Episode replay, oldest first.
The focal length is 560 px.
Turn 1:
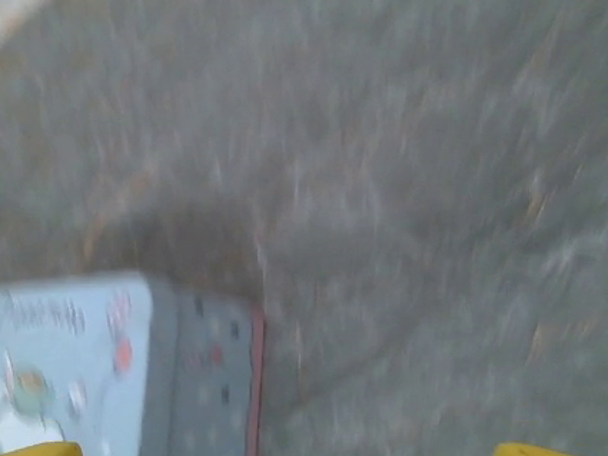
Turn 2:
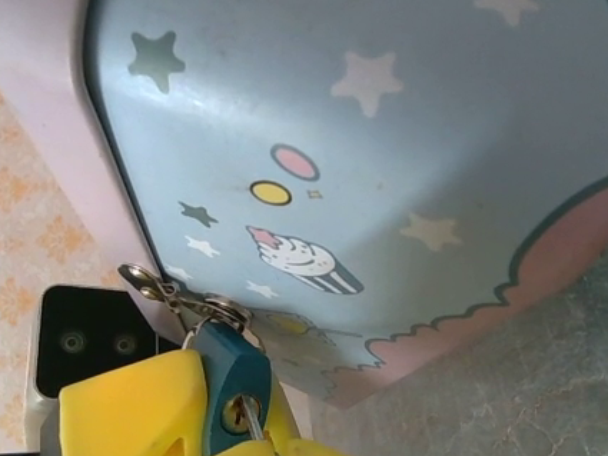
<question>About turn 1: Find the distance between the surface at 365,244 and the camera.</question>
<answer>25.7 centimeters</answer>
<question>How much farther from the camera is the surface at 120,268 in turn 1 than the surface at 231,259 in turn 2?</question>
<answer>25.9 centimeters</answer>
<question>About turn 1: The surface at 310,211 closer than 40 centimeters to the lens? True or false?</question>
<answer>true</answer>
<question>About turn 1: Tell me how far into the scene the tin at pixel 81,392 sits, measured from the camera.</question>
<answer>23.3 centimeters</answer>
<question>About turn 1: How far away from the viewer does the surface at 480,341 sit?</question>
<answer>21.6 centimeters</answer>
